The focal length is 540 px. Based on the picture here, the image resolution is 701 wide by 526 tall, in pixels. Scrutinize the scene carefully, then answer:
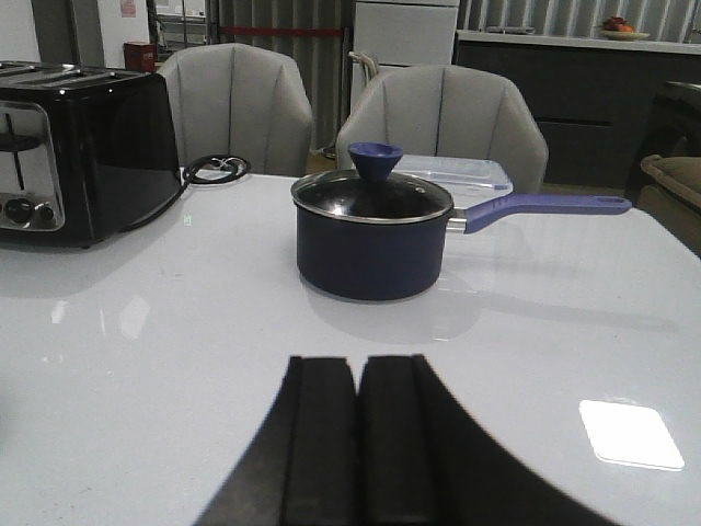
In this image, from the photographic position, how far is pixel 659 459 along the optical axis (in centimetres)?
36.3

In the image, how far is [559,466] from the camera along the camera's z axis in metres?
0.354

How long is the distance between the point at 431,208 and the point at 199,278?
0.806 ft

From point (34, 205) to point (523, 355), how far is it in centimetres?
51.6

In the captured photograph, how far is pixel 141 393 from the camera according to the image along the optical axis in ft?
1.296

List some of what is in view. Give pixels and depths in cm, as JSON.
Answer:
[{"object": "dark navy pot", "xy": [372, 247], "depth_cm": 50.2}]

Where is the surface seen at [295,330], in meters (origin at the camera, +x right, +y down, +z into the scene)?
(-0.046, 0.071, 0.481)

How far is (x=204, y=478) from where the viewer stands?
0.331 meters

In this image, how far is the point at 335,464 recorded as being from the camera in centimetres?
8.1

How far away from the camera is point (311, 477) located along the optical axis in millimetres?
78

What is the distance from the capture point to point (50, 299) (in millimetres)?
503

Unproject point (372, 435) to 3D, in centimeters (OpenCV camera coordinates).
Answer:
(0.4, 3.1, 8.9)

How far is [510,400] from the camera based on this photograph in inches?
16.14

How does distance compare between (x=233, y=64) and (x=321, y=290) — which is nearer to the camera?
(x=321, y=290)

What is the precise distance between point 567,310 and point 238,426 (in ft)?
1.136

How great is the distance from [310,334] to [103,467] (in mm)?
193

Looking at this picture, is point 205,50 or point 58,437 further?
point 205,50

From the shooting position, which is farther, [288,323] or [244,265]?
[244,265]
